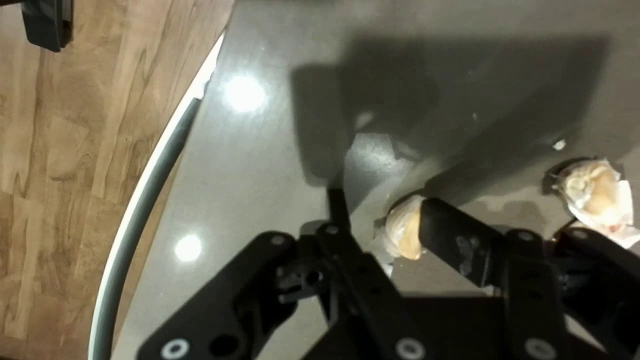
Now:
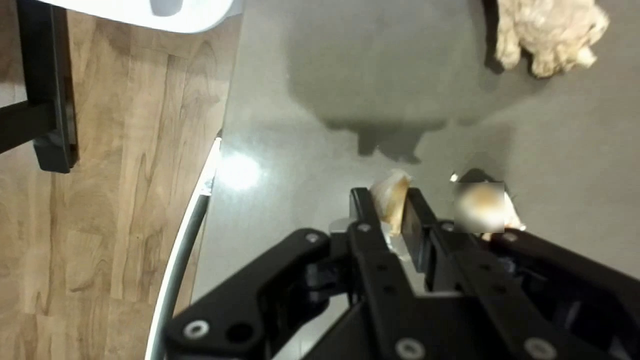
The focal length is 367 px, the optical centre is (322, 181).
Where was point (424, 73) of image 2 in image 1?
out of view
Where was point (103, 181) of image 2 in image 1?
[96, 70]
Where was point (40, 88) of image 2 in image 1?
out of view
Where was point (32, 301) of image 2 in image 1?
[10, 181]
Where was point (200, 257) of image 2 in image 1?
[175, 181]
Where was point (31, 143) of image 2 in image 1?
[19, 7]
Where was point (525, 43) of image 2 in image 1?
out of view
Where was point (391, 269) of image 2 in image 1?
on the gripper
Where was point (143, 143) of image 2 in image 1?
[145, 37]
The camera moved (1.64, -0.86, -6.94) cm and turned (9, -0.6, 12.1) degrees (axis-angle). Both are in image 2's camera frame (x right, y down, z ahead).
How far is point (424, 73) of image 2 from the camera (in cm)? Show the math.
Match in image 1: out of view, so can't triangulate
Depth ≈ 19.7 cm
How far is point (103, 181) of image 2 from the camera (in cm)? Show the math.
Match in image 1: (96, 70)
Lens distortion: small
With the camera's turn undone = (96, 70) rotated by (-9, 0.6, -12.1) degrees = (95, 178)
Disparity in x = 95 - 103 = -8 px, too small to triangulate
Depth ≈ 119.8 cm
